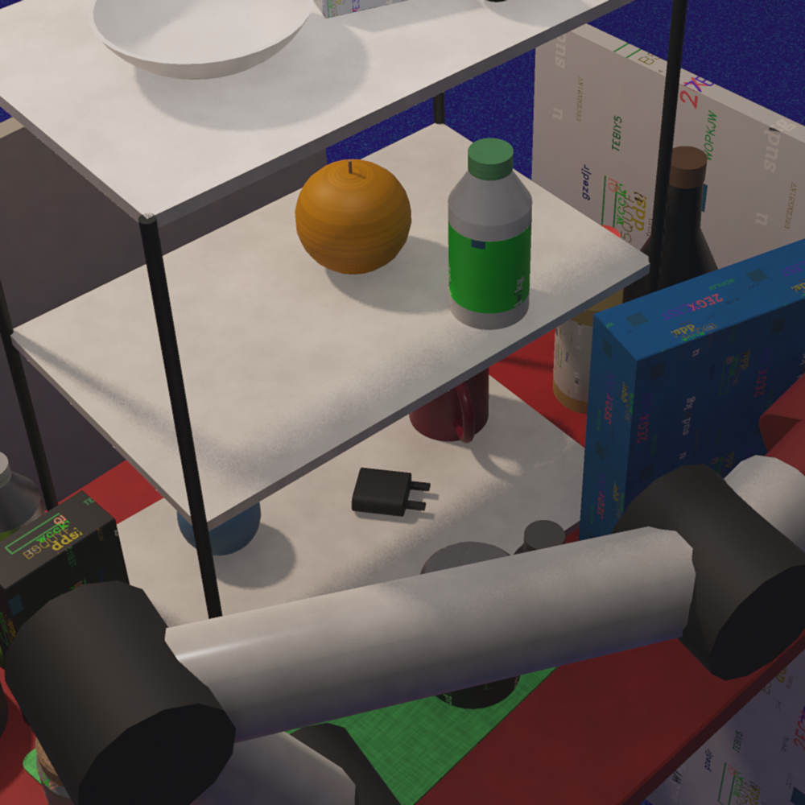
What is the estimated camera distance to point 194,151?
88.2cm

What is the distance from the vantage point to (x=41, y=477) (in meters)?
1.237

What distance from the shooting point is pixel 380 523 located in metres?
1.318

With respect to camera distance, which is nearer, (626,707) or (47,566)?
(47,566)

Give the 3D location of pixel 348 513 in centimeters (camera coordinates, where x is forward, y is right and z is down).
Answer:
(132.7, -4.4, 9.2)

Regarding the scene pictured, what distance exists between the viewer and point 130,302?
3.813 ft

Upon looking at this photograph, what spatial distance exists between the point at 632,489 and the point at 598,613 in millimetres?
246

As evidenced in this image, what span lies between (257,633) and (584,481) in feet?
1.328

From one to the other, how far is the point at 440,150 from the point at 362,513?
30.1 cm

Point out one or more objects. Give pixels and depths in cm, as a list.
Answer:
- bowl (196, 33): 96.6 cm
- plug (385, 492): 132.0 cm

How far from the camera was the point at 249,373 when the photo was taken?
43.40 inches

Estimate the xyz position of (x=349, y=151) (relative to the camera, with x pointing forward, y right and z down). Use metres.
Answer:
(3.218, -0.105, -0.499)

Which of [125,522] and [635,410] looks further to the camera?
[125,522]

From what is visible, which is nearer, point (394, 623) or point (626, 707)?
point (394, 623)

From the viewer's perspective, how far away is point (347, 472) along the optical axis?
1.362 meters

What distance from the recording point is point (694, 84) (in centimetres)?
142.3

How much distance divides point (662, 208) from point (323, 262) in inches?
9.58

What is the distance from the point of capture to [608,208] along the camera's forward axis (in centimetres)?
158.0
